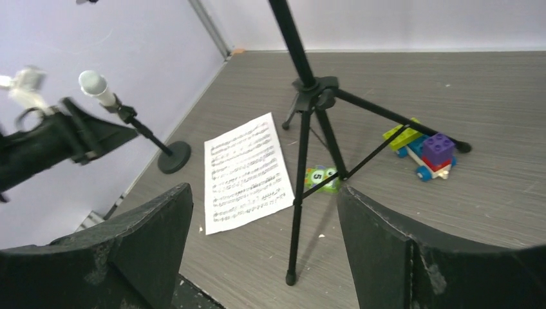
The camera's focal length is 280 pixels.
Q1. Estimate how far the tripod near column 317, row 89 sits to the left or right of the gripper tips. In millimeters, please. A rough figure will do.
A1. Centering the tool tip on the tripod near column 317, row 89 calls for a sideways translation of 66 millimetres to the right.

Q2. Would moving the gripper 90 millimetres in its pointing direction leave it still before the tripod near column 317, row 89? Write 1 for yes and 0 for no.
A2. 1

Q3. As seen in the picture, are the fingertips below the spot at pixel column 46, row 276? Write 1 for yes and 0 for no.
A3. 0.

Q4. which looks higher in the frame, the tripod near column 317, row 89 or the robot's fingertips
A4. In the frame, the tripod near column 317, row 89 appears higher than the robot's fingertips.

